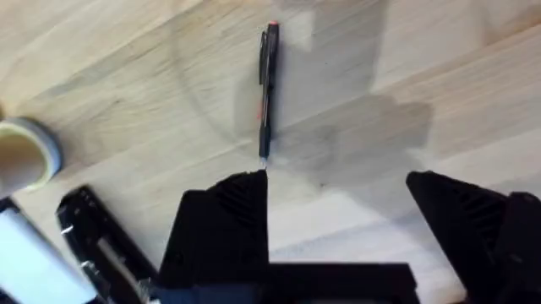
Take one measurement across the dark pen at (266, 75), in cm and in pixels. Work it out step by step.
Actual span ≈ 12.9 cm
Edge pixels: (260, 158), (271, 21)
Span in the image = sqrt((271 - 260)^2 + (158 - 21)^2) = 137 px
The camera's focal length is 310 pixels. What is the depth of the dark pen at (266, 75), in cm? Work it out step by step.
Distance = focal length * actual span / span in the image = 310 * 12.9 / 137 = 29.2 cm
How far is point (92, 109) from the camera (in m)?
0.329
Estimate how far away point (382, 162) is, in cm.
31.2
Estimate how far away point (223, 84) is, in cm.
30.0
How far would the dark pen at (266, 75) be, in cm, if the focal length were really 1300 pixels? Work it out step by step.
Distance = focal length * actual span / span in the image = 1300 * 12.9 / 137 = 122.4 cm
